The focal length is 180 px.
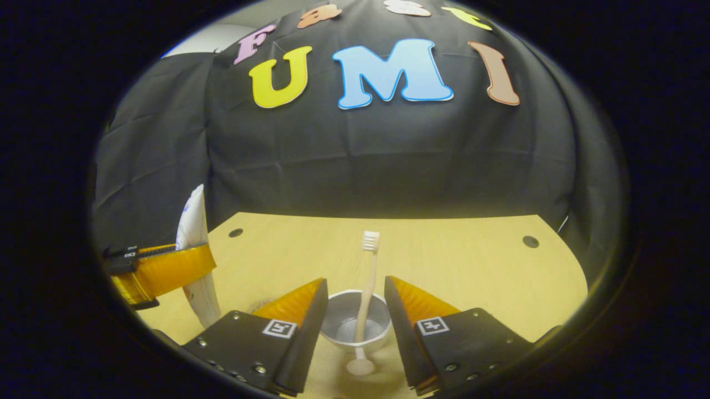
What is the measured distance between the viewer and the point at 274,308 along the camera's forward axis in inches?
3.43

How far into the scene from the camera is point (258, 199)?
749mm

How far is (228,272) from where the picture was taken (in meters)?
0.317

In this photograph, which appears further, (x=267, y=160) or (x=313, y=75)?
(x=267, y=160)

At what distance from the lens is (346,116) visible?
49.8 cm

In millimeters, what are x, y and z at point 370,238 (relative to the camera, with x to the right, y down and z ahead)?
(12, 34, 151)

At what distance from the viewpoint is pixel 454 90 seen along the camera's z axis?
351mm

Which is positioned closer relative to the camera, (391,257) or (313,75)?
(391,257)

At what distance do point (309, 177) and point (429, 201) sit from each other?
42.5 centimetres

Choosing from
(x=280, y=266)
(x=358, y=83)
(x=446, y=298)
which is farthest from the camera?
(x=358, y=83)

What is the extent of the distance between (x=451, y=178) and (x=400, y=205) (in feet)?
0.627

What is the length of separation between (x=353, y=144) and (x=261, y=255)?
1.476ft

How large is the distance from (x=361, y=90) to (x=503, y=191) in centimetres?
58.2

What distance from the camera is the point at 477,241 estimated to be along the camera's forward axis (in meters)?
0.345

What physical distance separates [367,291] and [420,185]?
444 mm

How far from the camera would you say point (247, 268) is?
1.104ft

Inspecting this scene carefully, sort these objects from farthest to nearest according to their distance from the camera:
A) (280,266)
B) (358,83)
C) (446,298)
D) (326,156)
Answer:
(326,156), (358,83), (280,266), (446,298)

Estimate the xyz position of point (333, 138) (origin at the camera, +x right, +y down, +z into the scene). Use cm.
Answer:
(-7.3, -24.3, 54.5)

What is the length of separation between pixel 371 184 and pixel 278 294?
0.445 m

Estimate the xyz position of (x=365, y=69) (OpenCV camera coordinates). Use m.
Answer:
(0.029, -0.482, 0.408)

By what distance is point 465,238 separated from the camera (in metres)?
0.367

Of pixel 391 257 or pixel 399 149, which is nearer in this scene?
pixel 391 257

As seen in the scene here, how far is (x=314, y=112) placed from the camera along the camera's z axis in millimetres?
521
